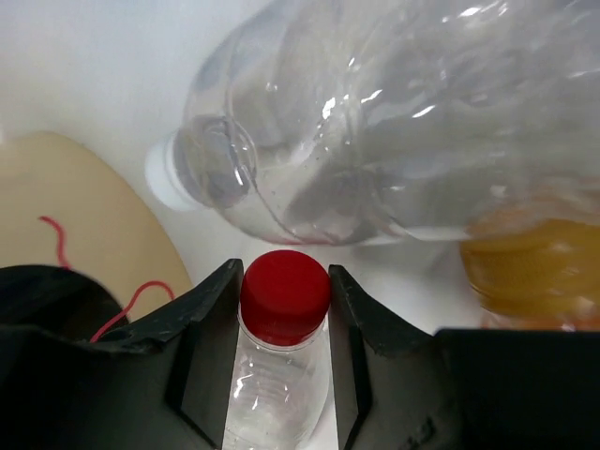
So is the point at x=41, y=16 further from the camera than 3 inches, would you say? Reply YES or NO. YES
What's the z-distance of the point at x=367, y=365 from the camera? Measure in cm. It's roughly 6.0 centimetres from the lens.
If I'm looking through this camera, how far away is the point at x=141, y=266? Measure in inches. About 8.4 inches from the camera.
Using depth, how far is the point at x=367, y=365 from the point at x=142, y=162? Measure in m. About 0.182 metres apart.
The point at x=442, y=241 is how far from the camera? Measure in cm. The depth is 13.3 centimetres.
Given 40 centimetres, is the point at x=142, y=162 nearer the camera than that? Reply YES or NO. YES
